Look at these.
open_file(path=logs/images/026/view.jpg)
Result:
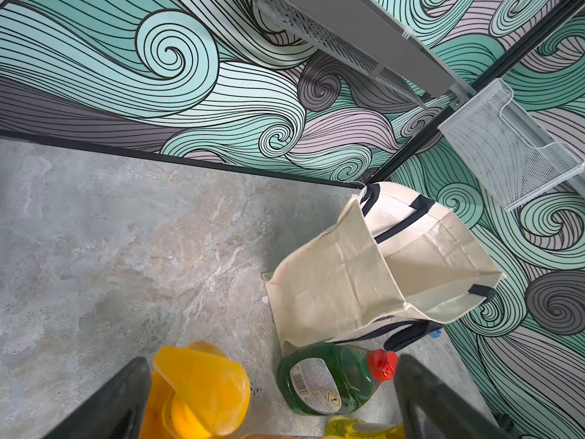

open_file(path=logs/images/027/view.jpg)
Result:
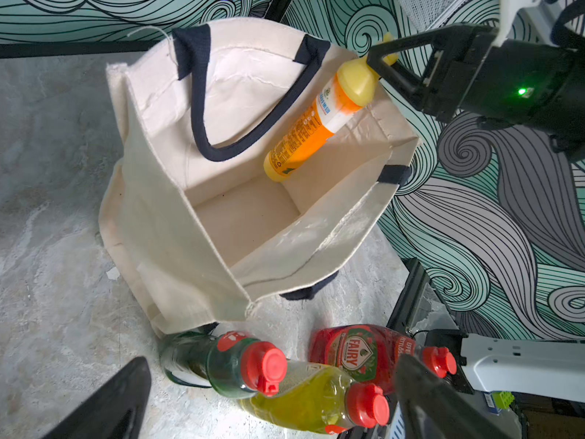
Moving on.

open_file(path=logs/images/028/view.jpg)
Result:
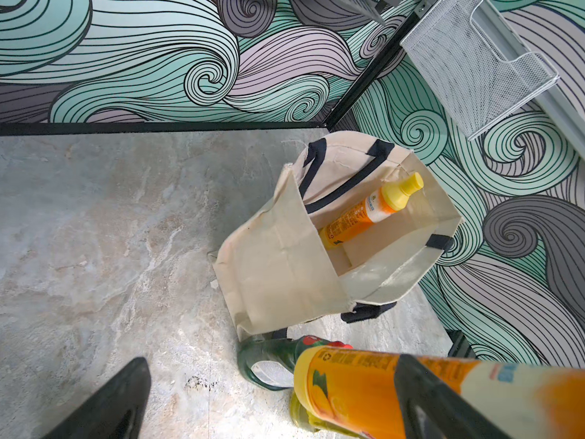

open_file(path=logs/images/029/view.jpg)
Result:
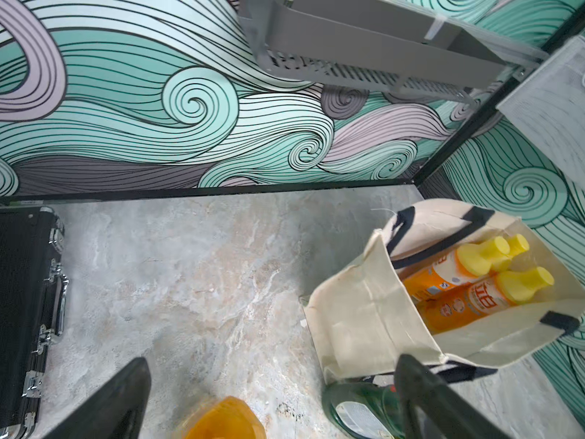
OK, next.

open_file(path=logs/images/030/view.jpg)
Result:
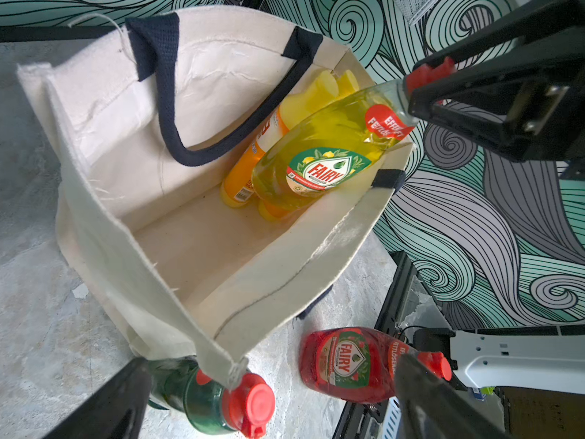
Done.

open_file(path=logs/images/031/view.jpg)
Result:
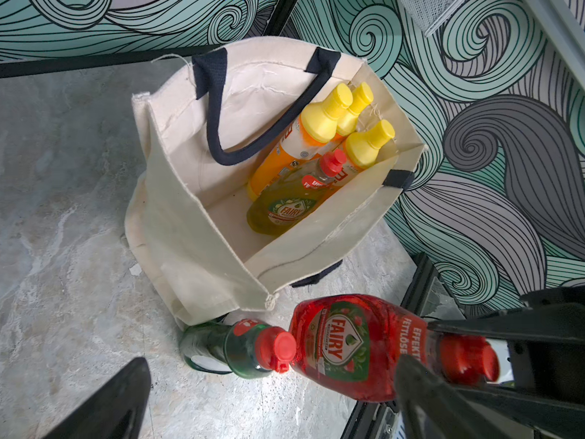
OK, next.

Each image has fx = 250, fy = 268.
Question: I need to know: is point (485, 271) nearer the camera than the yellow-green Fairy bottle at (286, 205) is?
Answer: No

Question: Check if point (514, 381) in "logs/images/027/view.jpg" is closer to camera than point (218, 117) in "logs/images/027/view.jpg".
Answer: No

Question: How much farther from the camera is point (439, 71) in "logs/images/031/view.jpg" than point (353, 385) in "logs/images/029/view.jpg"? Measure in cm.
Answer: 20.2 cm

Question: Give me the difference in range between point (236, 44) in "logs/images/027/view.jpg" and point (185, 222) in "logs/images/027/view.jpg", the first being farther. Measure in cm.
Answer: Around 8.7 cm

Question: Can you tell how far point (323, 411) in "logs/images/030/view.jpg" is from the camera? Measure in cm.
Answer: Around 39.9 cm

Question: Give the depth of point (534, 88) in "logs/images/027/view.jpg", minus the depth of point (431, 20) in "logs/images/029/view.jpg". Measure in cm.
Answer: -21.5 cm

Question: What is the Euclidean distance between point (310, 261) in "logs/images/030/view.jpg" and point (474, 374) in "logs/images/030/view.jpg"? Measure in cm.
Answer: Around 36.9 cm

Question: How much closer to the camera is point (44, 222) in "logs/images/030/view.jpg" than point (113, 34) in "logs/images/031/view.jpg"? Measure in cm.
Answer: 15.9 cm

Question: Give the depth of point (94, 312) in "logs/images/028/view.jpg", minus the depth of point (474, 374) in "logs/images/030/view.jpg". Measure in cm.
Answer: -7.9 cm

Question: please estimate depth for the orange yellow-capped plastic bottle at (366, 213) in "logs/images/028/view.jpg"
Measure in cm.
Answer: Around 49.8 cm

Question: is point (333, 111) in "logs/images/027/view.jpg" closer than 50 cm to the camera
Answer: Yes

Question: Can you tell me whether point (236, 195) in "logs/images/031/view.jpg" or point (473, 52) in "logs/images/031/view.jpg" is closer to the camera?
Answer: Point (236, 195) in "logs/images/031/view.jpg"

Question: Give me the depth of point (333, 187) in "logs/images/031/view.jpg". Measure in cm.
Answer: Around 34.8 cm

